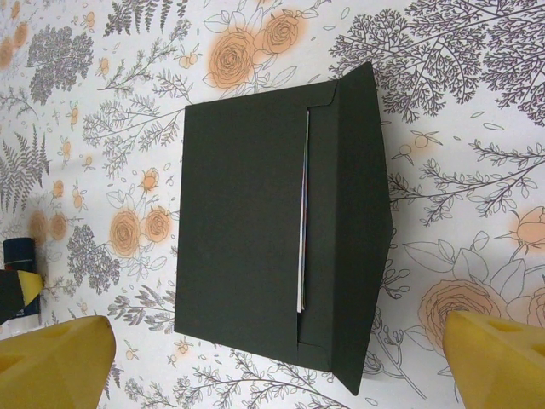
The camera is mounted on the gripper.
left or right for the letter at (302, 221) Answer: right
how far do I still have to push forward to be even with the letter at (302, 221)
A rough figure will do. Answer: ~11 centimetres
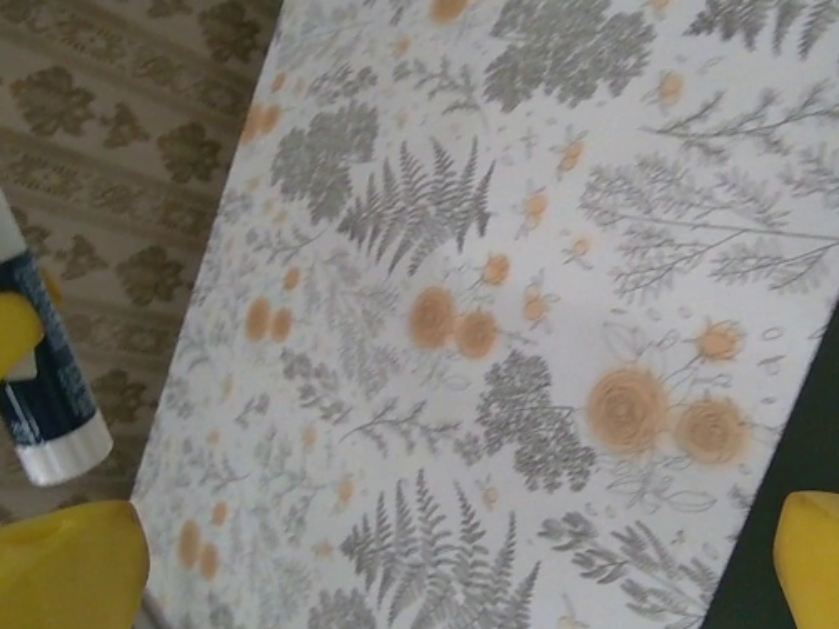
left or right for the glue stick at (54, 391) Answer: left
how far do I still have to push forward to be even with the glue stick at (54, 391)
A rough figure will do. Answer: ~9 centimetres
